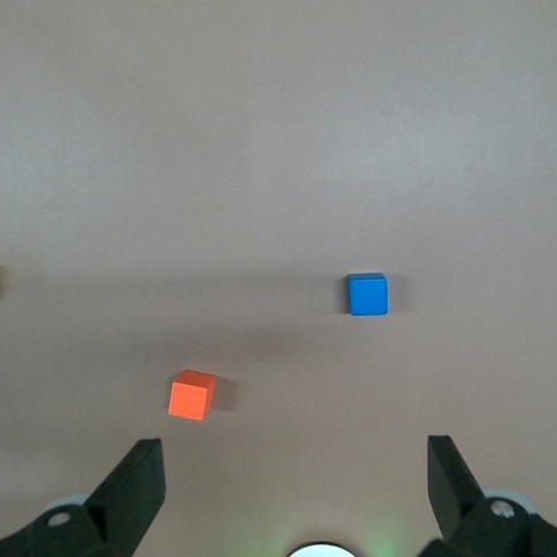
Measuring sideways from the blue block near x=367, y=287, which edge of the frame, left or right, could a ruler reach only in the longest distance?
left
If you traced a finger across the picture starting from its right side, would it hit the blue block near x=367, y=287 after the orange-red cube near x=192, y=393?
no
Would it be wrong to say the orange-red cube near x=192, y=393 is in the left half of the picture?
no
